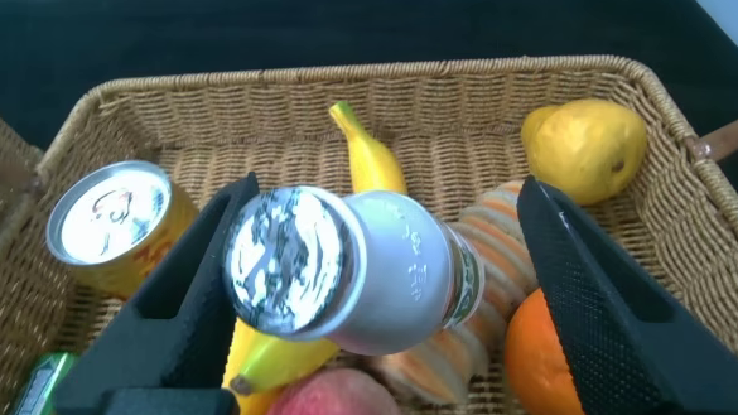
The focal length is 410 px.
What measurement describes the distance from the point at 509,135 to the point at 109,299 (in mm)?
320

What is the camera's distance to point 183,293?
0.09 metres

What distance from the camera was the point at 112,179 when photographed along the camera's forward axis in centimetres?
20.3

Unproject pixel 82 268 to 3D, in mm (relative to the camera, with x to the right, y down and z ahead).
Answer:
(-128, 27, 177)

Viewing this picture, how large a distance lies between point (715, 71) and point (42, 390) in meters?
0.57

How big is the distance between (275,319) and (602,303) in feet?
0.22

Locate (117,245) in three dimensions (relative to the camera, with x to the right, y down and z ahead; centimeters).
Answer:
(-11.4, 1.7, 18.1)

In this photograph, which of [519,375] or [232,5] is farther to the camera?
[232,5]

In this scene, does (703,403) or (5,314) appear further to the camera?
(5,314)

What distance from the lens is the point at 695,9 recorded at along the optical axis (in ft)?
1.45

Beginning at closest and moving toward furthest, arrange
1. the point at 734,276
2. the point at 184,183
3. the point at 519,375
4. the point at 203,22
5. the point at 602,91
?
1. the point at 519,375
2. the point at 734,276
3. the point at 602,91
4. the point at 184,183
5. the point at 203,22

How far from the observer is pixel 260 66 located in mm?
425

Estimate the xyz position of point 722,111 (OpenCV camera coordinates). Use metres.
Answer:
(0.296, -0.080, 0.350)

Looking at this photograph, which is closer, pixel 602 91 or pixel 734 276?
pixel 734 276

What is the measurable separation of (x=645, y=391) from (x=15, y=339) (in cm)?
29.3

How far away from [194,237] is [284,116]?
251 mm

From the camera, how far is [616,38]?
41.9 cm

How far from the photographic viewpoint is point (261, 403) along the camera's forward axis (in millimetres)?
193

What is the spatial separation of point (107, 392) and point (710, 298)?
27.9cm

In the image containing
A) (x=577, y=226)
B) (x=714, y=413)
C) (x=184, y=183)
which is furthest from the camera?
(x=184, y=183)

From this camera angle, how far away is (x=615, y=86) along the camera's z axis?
0.30 metres

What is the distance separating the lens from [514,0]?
472 millimetres

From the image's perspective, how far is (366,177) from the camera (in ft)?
0.88
